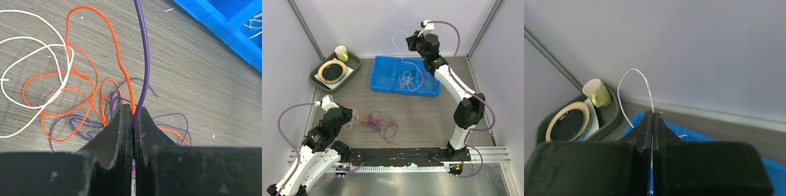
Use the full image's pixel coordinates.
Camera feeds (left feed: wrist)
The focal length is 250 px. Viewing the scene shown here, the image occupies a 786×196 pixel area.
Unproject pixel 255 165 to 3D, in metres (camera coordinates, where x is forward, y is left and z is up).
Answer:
(0.033, -0.017, -0.009)

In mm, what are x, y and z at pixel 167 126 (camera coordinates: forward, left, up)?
(403, -58, -46)

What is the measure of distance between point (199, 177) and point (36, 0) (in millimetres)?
337

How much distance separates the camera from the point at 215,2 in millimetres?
458

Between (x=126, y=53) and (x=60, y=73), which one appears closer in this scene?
(x=60, y=73)

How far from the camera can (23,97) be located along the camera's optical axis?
30.1 cm

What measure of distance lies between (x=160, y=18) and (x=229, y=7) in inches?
4.86

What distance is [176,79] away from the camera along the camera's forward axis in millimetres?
418

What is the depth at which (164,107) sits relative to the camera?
0.402m

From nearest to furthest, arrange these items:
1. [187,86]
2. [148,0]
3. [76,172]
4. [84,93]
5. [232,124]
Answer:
[76,172] → [84,93] → [148,0] → [187,86] → [232,124]

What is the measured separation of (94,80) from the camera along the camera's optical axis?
0.347m

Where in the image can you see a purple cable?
[147,55]

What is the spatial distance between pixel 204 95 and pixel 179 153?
17.01 inches

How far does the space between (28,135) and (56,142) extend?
0.111ft

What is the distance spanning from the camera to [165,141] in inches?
3.58

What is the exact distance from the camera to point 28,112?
30.4 cm

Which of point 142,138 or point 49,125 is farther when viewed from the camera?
point 49,125

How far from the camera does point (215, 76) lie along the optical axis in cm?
46.3
